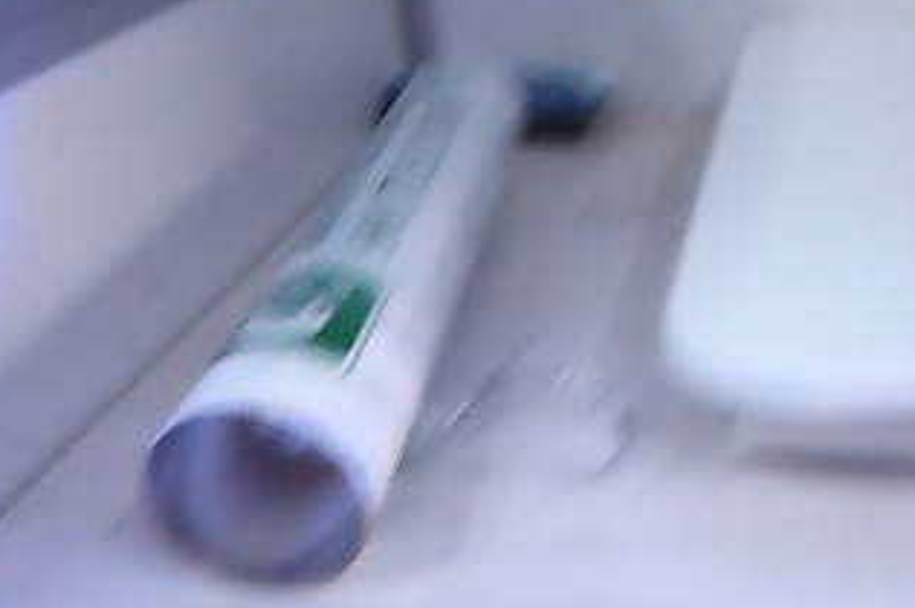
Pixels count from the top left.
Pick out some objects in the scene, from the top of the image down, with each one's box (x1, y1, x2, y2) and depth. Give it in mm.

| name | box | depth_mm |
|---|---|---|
| dark blue object | [376, 64, 611, 142] | 809 |
| white cardboard tube | [148, 67, 521, 579] | 420 |
| clear plastic object | [408, 347, 634, 481] | 513 |

